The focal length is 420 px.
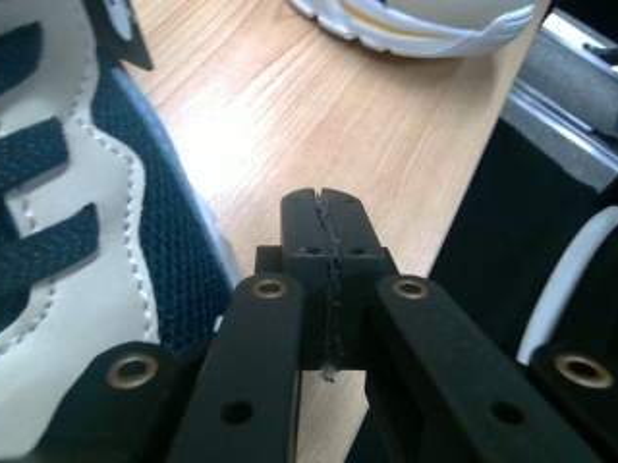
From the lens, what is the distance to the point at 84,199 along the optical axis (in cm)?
10.5

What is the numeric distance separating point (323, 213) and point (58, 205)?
0.066 metres

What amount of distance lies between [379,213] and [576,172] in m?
1.137

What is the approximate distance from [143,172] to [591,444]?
0.114m

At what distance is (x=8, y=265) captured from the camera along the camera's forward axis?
0.300 feet

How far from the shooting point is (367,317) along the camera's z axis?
0.082 m

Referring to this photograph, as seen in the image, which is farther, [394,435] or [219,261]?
[219,261]

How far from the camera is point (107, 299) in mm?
97

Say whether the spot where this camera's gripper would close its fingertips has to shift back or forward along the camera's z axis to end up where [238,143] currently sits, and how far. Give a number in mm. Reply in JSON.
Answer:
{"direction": "forward", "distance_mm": 32}

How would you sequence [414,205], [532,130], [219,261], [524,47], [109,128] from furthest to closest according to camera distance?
[532,130] → [524,47] → [414,205] → [109,128] → [219,261]

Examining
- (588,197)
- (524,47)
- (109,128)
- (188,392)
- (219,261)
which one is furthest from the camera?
(588,197)

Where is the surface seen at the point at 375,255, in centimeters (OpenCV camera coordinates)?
(1.3, 0.5, 8.3)

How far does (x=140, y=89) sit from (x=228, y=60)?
36 mm

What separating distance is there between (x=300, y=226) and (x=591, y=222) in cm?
26.0

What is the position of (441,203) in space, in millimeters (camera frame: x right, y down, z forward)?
(49, -11, 160)

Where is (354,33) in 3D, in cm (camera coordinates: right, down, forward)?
(1.8, -8.0, 16.9)

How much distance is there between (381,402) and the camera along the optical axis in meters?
0.077

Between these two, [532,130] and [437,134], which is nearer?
[437,134]

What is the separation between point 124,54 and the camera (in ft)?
0.455

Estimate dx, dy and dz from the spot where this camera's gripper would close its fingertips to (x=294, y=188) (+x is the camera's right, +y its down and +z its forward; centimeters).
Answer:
(-1.0, -1.7, 3.1)

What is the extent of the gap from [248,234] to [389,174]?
60mm

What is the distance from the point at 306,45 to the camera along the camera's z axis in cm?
17.1

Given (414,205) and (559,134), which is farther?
(559,134)

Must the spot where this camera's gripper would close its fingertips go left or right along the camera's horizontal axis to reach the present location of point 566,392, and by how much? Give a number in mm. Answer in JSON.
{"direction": "right", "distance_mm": 30}

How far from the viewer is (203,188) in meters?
0.133

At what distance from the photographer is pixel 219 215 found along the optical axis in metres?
0.131

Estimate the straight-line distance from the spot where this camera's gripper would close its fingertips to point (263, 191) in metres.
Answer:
0.037
